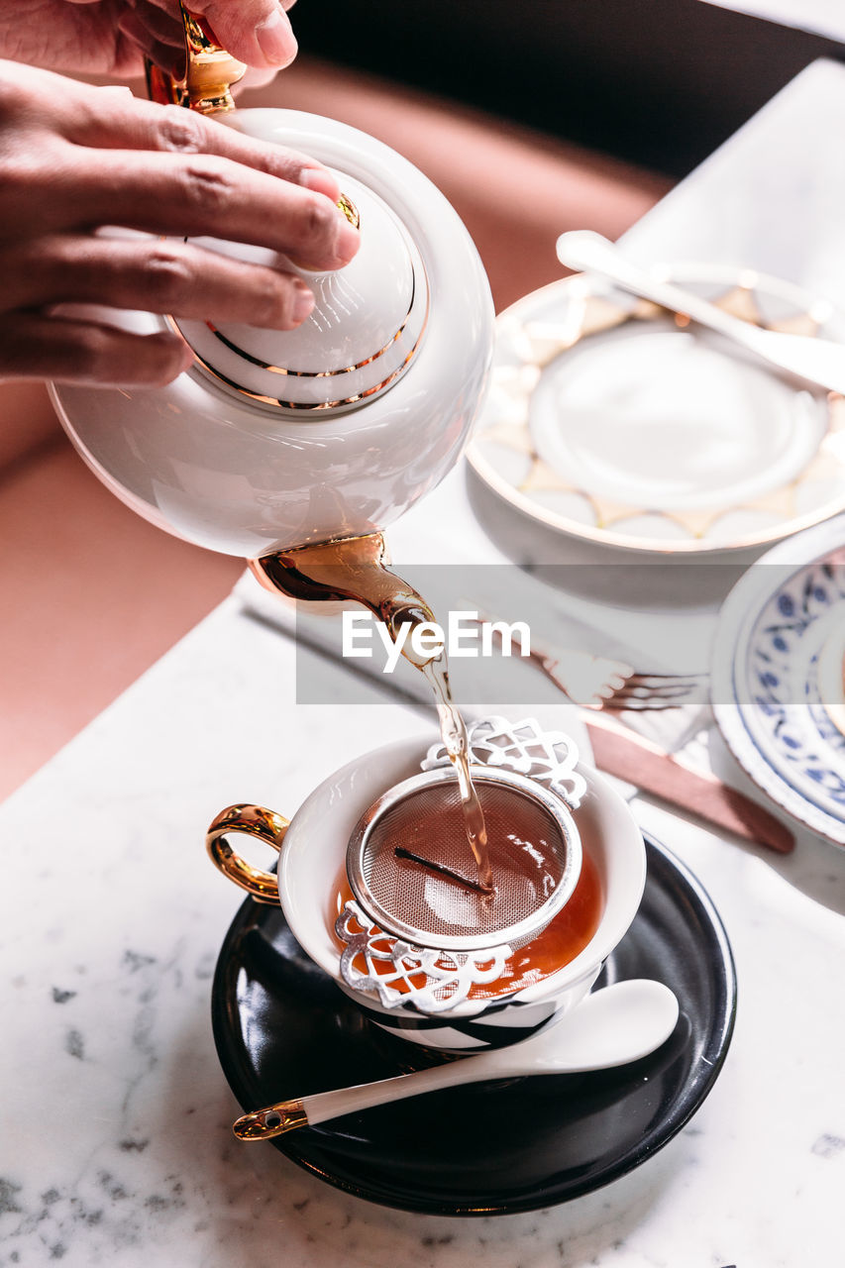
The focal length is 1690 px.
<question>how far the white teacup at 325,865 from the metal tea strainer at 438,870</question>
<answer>36 mm</answer>
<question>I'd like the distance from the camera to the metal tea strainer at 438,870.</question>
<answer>538 mm</answer>
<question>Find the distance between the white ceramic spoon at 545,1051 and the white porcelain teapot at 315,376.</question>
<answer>215 mm</answer>
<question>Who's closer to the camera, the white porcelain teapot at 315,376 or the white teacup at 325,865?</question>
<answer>The white porcelain teapot</answer>
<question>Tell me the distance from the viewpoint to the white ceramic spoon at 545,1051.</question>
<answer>512 mm</answer>
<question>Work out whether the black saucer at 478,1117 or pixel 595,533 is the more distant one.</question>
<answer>Pixel 595,533</answer>
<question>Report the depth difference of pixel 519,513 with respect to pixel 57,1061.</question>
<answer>145 mm</answer>
